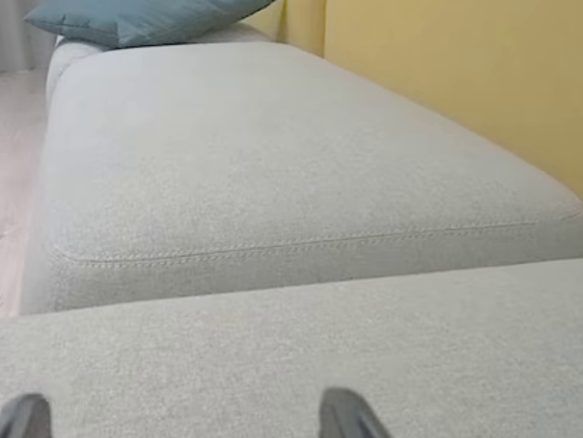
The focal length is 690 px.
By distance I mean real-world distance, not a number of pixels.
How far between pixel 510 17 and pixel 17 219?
115.4 centimetres

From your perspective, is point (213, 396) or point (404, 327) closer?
point (213, 396)

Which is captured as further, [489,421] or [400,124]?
[400,124]

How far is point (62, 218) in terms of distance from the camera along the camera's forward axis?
0.660m

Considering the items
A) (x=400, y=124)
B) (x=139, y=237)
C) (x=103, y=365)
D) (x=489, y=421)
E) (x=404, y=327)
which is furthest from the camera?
(x=400, y=124)

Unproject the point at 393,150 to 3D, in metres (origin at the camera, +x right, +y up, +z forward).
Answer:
(0.104, 0.068, 0.775)

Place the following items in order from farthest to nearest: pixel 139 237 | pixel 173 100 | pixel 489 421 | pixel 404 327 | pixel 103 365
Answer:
pixel 173 100 → pixel 139 237 → pixel 404 327 → pixel 103 365 → pixel 489 421

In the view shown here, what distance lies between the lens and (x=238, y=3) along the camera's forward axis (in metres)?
1.781

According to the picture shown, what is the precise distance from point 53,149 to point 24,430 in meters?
0.888

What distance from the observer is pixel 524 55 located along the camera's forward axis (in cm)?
92.1

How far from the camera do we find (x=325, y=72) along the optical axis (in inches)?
50.23

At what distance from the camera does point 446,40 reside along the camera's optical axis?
1119mm

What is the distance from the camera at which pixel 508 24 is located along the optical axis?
0.961 meters

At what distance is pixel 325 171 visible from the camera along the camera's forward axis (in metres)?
0.722

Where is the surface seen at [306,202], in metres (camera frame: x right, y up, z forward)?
(0.012, 0.013, 0.667)

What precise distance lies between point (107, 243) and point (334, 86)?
637 millimetres

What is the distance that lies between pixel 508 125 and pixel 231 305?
0.619 m

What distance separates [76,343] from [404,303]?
0.199 metres

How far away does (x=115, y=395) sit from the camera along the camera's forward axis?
1.049 feet

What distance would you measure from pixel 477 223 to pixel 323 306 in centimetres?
29.6

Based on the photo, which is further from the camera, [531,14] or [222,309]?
[531,14]

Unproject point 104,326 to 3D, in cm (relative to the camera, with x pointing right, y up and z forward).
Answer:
(-11.3, -6.4, 40.2)

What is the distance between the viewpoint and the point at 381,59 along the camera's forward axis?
1.349 m
